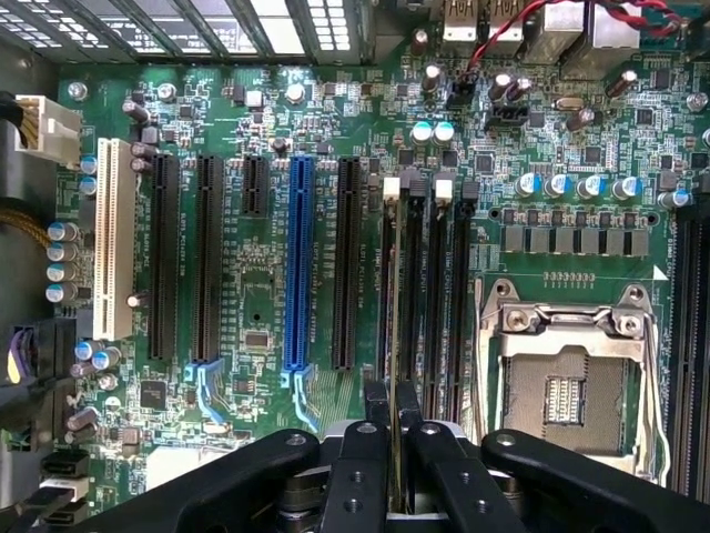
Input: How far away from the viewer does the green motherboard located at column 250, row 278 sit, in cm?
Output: 19.5 cm
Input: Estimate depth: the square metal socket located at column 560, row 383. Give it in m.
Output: 0.185 m
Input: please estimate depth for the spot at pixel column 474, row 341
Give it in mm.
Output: 187 mm
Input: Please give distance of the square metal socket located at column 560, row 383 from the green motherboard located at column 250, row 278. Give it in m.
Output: 0.142 m
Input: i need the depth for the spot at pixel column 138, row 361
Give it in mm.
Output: 199 mm
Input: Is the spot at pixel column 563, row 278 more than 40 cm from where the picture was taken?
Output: no
